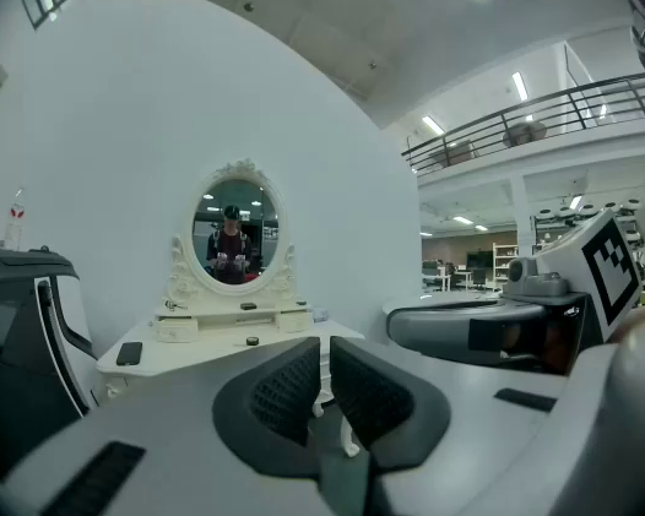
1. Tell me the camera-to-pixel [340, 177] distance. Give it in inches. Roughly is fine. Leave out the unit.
50
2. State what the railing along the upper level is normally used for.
Keeping people from falling
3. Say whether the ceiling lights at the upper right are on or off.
The ceiling lights are on.
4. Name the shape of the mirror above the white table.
Oval
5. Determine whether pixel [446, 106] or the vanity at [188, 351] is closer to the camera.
vanity at [188, 351]
